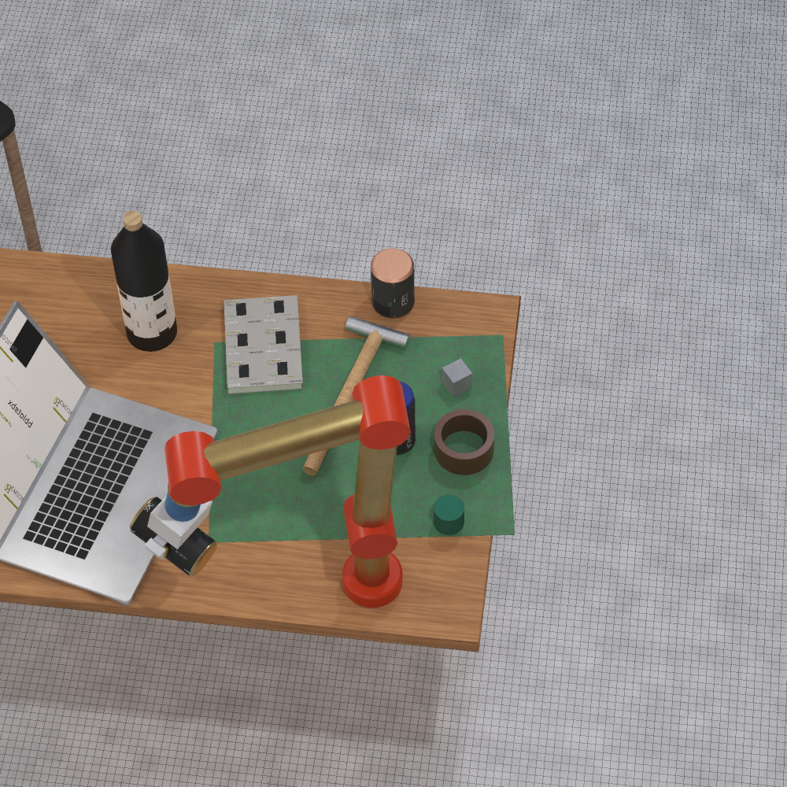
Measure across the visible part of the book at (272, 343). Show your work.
Actual size ≈ 12.6 cm
Opposite edges: (226, 346), (300, 342)
Size in the image = √((300 - 226)² + (346 - 342)²) = 74 px
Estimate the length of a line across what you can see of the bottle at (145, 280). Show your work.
Actual size ≈ 8.4 cm
Opposite edges: (117, 285), (168, 277)
Size in the image = √((168 - 117)² + (285 - 277)²) = 52 px
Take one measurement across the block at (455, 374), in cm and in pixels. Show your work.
Actual size ≈ 5.4 cm
Opposite edges: (450, 363), (464, 391)
Size in the image = √((464 - 450)² + (391 - 363)²) = 31 px
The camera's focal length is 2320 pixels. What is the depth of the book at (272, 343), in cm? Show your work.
Distance = focal length · actual size / size in the image = 2320 · 12.6 / 74 = 395.0 cm
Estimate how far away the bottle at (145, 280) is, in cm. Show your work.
Distance = focal length · actual size / size in the image = 2320 · 8.4 / 52 = 374.8 cm
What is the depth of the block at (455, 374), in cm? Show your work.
Distance = focal length · actual size / size in the image = 2320 · 5.4 / 31 = 404.1 cm
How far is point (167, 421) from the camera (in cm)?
387.8
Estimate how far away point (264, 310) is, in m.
3.999
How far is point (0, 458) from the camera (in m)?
3.747
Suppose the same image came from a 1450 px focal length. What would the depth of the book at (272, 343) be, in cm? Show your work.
Distance = focal length · actual size / size in the image = 1450 · 12.6 / 74 = 246.9 cm
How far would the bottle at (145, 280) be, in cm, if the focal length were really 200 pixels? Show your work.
Distance = focal length · actual size / size in the image = 200 · 8.4 / 52 = 32.3 cm
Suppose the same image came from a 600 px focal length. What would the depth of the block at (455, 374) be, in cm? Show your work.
Distance = focal length · actual size / size in the image = 600 · 5.4 / 31 = 104.5 cm
